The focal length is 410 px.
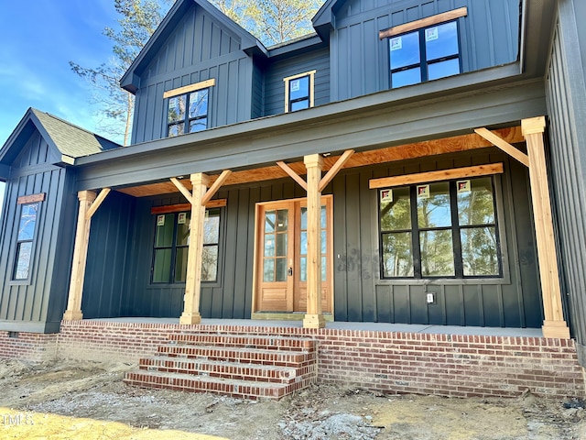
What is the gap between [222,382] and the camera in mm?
4324

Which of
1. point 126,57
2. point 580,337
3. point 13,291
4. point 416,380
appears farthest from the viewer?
point 126,57

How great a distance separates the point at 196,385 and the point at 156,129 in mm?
6342

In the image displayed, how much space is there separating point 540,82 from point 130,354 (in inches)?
259

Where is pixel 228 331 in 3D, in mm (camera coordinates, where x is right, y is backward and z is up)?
(-869, -5480, -1497)

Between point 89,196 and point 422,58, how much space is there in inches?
253

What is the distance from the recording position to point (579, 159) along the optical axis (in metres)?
3.22

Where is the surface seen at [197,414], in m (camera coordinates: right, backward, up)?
(-0.88, -3.76, -1.79)

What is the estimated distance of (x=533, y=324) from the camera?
526 cm

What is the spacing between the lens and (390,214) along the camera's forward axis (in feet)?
21.2

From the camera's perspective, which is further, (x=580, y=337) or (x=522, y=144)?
(x=522, y=144)

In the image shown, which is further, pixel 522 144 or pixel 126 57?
pixel 126 57

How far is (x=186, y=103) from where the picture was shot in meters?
8.98

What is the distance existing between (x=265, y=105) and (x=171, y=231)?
3279 millimetres

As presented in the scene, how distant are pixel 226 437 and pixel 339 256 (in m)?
3.92

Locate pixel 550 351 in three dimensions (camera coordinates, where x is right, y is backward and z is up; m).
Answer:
(2.45, -3.88, -1.25)

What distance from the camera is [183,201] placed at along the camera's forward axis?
842 cm

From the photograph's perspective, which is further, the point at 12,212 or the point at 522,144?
the point at 12,212

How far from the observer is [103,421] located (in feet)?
11.9

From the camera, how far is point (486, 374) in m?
4.07

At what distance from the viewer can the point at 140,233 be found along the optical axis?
867cm

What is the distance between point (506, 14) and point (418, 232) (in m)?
3.72

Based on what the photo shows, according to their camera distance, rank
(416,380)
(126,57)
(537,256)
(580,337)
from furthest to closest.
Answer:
(126,57), (537,256), (416,380), (580,337)
